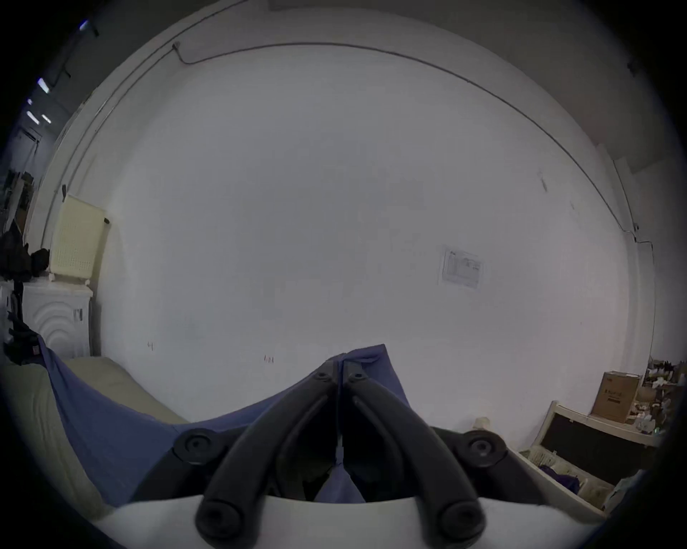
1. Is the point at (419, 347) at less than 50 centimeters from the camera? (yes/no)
no
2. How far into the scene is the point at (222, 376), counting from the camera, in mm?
That's 648 millimeters.
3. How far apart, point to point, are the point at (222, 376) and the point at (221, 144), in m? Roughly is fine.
Estimated: 1.07 meters.
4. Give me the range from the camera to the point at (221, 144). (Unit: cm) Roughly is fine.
About 76 centimeters.
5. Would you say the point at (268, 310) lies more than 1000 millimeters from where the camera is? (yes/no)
no
